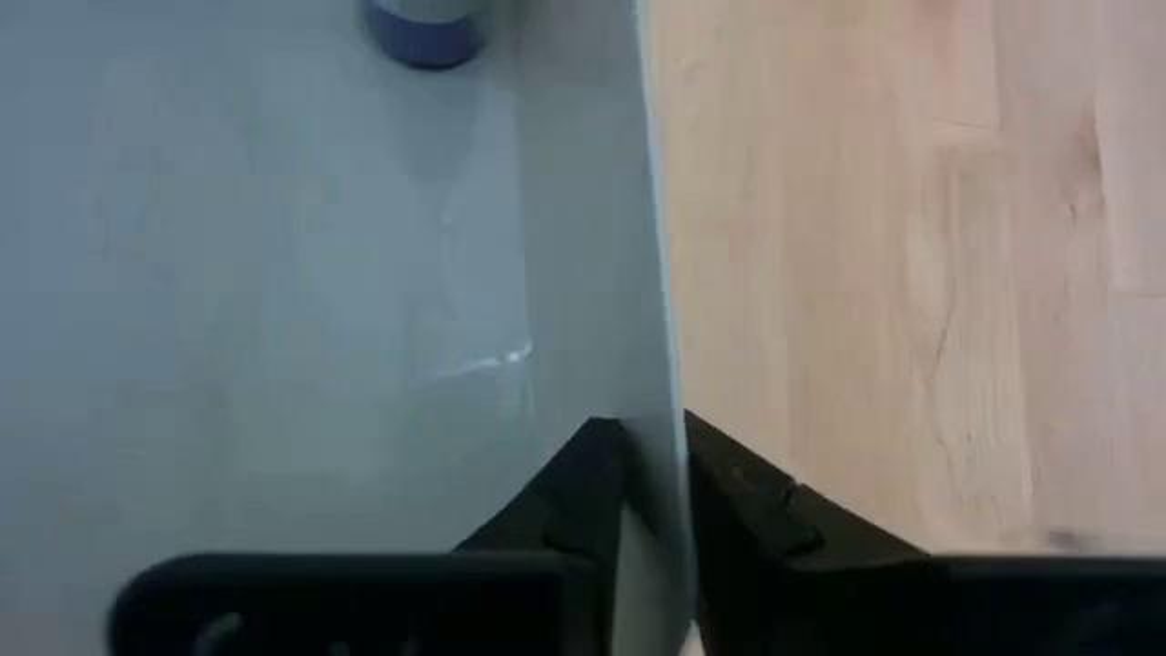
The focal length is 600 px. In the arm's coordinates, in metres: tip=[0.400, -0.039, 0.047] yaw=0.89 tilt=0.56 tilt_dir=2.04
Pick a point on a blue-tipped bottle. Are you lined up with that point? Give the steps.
Blue-tipped bottle: pixel (427, 30)
Spot straight below the gripper: (578, 428)
Error right in the image ≈ -0.043 m
Error up in the image ≈ 0.098 m
Image right, in the arm's axes = (cos(yaw), sin(yaw)) = (cos(0.89), sin(0.89)) = (0.629, 0.777)
Image up, in the arm's axes = (-sin(yaw), cos(yaw)) = (-0.777, 0.629)
Move = error right × image right + error up × image up = -0.043 × (0.629, 0.777) + 0.098 × (-0.777, 0.629) = (-0.103, 0.028) m
Target = tip + move = (0.400, -0.039) + (-0.103, 0.028) = (0.297, -0.011) m
Length of the move = √((-0.103)² + 0.028²) = 0.107 m
Lined up (within 0.02 m)? 0.107 ≥ 0.02, so no
